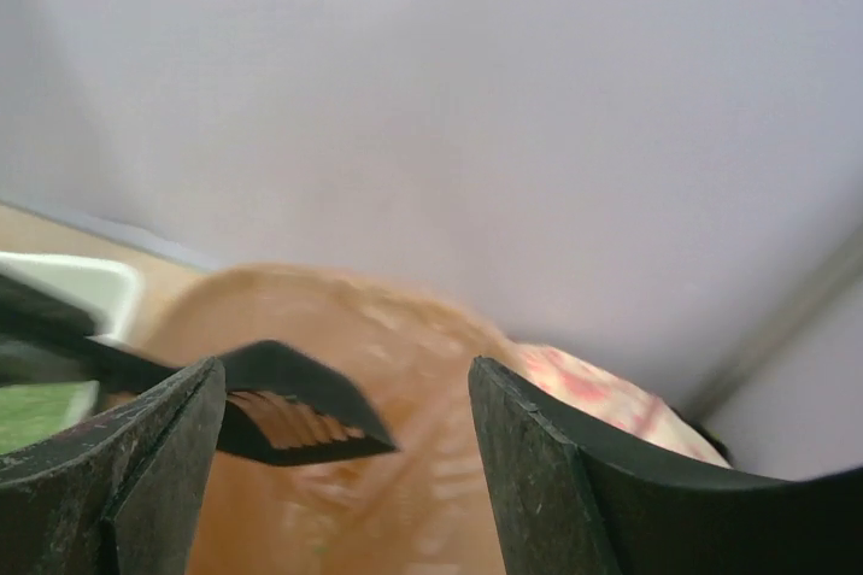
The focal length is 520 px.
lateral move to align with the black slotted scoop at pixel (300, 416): Left 1 inch
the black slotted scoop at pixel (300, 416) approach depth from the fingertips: 1 inch
